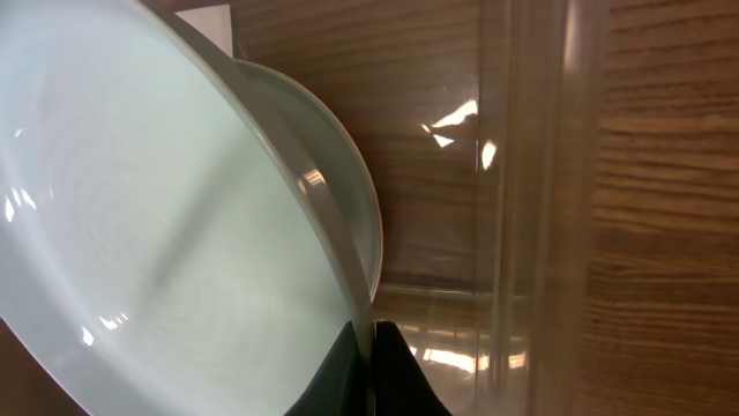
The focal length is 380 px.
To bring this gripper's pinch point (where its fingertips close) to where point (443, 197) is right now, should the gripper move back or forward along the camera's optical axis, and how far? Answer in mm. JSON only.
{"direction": "forward", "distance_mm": 113}

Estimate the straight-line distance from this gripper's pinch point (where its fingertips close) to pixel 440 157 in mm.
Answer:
132

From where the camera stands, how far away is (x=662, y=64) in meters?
0.168

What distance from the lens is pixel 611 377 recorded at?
0.199m

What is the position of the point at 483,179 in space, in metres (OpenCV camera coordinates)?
(0.063, -0.014, 0.200)

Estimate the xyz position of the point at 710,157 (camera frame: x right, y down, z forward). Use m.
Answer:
(0.157, -0.022, 0.169)

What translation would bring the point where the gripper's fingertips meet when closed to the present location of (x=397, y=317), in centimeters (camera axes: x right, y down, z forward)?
(2.0, 3.3, 13.5)

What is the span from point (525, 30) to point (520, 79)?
2.3 cm

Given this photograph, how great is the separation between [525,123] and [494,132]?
0.016m

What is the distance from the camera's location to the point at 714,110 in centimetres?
16.5

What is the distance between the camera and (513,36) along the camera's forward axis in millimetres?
184

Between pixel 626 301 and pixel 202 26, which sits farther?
pixel 202 26

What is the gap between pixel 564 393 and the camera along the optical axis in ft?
0.681

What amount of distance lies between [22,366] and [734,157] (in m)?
0.546

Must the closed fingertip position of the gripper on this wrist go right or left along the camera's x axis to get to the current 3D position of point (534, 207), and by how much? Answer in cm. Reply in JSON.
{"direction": "right", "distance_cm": 8.8}

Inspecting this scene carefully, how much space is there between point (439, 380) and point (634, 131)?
0.173 metres

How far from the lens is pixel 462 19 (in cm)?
18.9

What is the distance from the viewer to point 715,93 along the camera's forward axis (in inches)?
6.47

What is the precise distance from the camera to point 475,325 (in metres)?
0.216

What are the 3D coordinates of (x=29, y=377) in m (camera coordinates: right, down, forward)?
(-0.316, 0.160, 0.349)

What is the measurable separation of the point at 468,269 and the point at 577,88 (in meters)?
0.108

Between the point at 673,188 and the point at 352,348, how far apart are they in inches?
7.14

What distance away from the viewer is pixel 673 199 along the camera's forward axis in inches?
6.92

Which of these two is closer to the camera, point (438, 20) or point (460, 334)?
point (438, 20)
